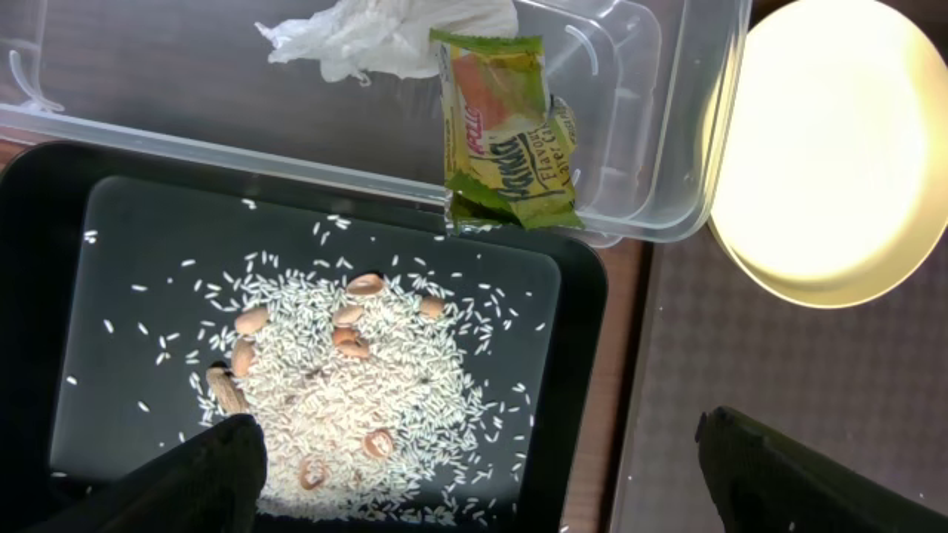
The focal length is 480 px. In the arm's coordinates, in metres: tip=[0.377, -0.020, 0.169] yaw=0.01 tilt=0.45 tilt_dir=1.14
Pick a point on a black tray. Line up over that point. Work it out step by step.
Black tray: pixel (571, 319)
Going straight down, the gripper lands at: (412, 313)
Gap right in the picture ≈ 0.089 m
Gap up in the picture ≈ -0.004 m
Picture right, in the arm's axes = (cos(yaw), sin(yaw)) = (cos(0.01), sin(0.01)) = (1.000, 0.010)
Picture up, in the arm's axes = (-sin(yaw), cos(yaw)) = (-0.010, 1.000)
Move = gap right * picture right + gap up * picture up = 0.089 * (1.000, 0.010) + (-0.004) * (-0.010, 1.000) = (0.089, -0.003) m
Goal = tip + move = (0.377, -0.020) + (0.089, -0.003) = (0.466, -0.023) m
Length of the move = sqrt(0.089^2 + (-0.003)^2) = 0.089 m
Already lined up (within 0.02 m)? 0.089 >= 0.02, so no
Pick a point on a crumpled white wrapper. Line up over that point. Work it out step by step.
Crumpled white wrapper: pixel (357, 37)
Going straight down, the gripper lands at: (412, 313)
Gap right in the picture ≈ -0.027 m
Gap up in the picture ≈ 0.129 m
Picture right, in the arm's axes = (cos(yaw), sin(yaw)) = (cos(0.01), sin(0.01)) = (1.000, 0.010)
Picture up, in the arm's axes = (-sin(yaw), cos(yaw)) = (-0.010, 1.000)
Move = gap right * picture right + gap up * picture up = -0.027 * (1.000, 0.010) + 0.129 * (-0.010, 1.000) = (-0.028, 0.129) m
Goal = tip + move = (0.377, -0.020) + (-0.028, 0.129) = (0.349, 0.109) m
Length of the move = sqrt((-0.028)^2 + 0.129^2) = 0.132 m
Already lined up (within 0.02 m)? 0.132 >= 0.02, so no
